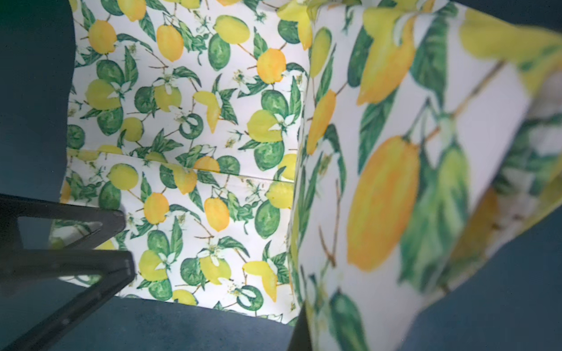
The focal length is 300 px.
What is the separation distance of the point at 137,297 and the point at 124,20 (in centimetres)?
20.7

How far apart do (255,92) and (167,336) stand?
21.1 centimetres

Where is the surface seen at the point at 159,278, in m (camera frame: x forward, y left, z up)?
(0.267, 0.094, -0.075)

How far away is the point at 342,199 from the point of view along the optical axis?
8.1cm

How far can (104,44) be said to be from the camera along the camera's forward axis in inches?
9.57

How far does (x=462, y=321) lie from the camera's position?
0.211 m

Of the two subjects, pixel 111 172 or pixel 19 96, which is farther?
pixel 19 96

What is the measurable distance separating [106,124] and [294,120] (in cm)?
14.9

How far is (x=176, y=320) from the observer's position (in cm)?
28.3

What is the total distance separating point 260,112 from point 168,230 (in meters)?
0.114

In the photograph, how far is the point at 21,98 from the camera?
294 millimetres

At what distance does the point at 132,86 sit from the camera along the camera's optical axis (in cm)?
24.3

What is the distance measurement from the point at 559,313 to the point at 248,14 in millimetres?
287

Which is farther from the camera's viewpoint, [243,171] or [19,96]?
[19,96]

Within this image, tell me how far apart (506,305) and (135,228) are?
0.916 ft

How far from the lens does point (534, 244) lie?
0.187 metres

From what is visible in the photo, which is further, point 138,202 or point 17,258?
point 138,202

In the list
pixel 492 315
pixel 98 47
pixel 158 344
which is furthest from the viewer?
pixel 158 344

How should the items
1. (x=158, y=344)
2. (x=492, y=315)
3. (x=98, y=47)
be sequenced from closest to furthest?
(x=492, y=315), (x=98, y=47), (x=158, y=344)

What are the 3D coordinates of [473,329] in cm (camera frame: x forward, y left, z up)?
(21.0, -13.9, -10.4)

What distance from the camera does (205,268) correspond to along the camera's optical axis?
25.4 centimetres

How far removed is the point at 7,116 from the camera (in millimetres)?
301

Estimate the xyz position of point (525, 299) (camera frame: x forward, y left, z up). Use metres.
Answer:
(0.195, -0.170, -0.081)
